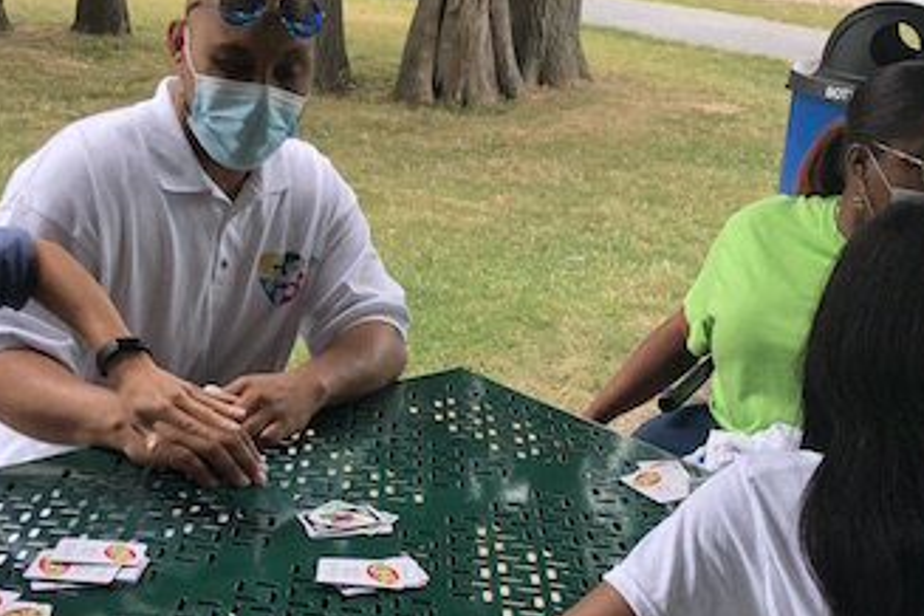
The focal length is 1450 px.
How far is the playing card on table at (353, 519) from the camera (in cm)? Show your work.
Edge pixels: (298, 520), (397, 517)
Physical size ≈ 13.2 cm
Size in the image = √((397 - 298)² + (520 - 517)²) = 99 px
Distance from the camera = focal length × physical size / size in the image = 1450 × 13.2 / 99 = 193.3 cm
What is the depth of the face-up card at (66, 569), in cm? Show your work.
Edge pixels: (27, 566), (118, 572)
Physical size ≈ 10.8 cm
Size in the image = √((118 - 27)² + (572 - 566)²) = 91 px
Distance from the camera = focal length × physical size / size in the image = 1450 × 10.8 / 91 = 172.1 cm
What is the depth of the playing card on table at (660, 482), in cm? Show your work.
Edge pixels: (620, 478), (692, 478)
Physical size ≈ 10.6 cm
Size in the image = 692 - 620 = 72 px
Distance from the camera = focal length × physical size / size in the image = 1450 × 10.6 / 72 = 213.5 cm
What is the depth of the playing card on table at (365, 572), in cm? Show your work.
Edge pixels: (315, 577), (427, 574)
Physical size ≈ 13.9 cm
Size in the image = √((427 - 315)² + (577 - 574)²) = 112 px
Distance from the camera = focal length × physical size / size in the image = 1450 × 13.9 / 112 = 180.0 cm
